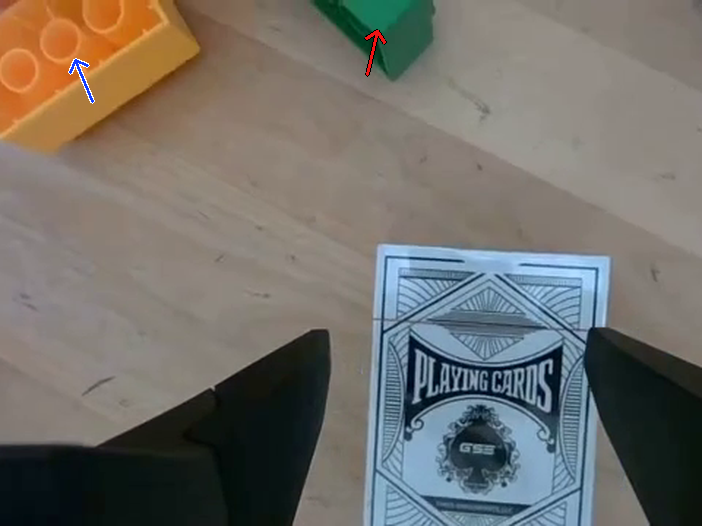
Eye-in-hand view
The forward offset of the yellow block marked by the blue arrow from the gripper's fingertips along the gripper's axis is 55mm.
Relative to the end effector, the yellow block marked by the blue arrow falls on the left.
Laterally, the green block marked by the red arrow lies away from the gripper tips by 20mm to the left.
